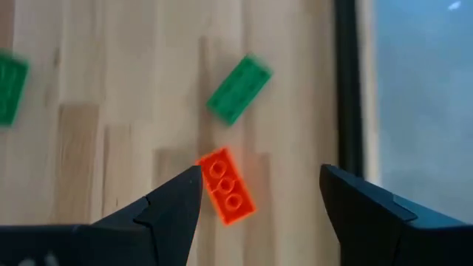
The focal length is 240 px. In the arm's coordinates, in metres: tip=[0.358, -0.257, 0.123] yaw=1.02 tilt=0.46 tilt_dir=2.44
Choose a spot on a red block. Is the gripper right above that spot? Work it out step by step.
Red block: pixel (227, 187)
Going straight down, the gripper lands at: (241, 165)
Error right in the picture ≈ -0.014 m
Error up in the picture ≈ -0.018 m
Picture right, in the arm's axes = (cos(yaw), sin(yaw)) = (cos(1.02), sin(1.02)) = (0.523, 0.852)
Picture up, in the arm's axes = (-sin(yaw), cos(yaw)) = (-0.852, 0.523)
Move = error right × picture right + error up × picture up = -0.014 × (0.523, 0.852) + (-0.018) × (-0.852, 0.523) = (0.008, -0.021) m
New position = tip + move = (0.358, -0.257) + (0.008, -0.021) = (0.366, -0.278) m
Length of the move = √(0.008² + (-0.021)²) = 0.022 m
Lined up (within 0.02 m)? 0.022 ≥ 0.02, so no
